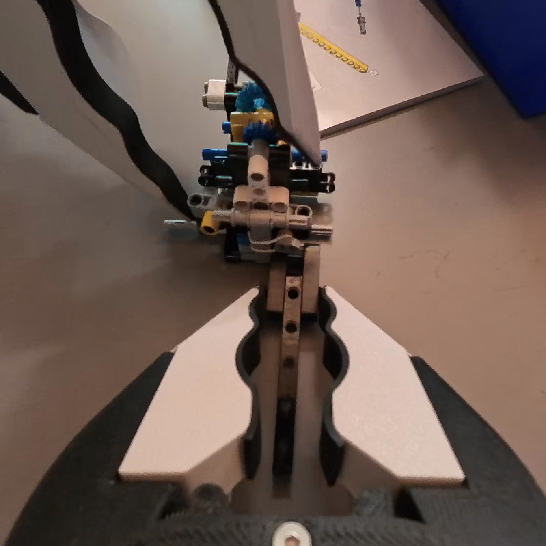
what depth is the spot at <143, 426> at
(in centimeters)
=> The spot at <143, 426> sits about 7.0 cm away.
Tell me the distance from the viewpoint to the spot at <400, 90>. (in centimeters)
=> Estimated at 21.9 cm.
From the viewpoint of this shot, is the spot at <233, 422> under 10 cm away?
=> yes
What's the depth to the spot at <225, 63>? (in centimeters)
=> About 23.9 cm.
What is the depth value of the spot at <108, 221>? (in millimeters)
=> 187 mm.
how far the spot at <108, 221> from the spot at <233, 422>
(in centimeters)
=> Around 15.3 cm, point to point.
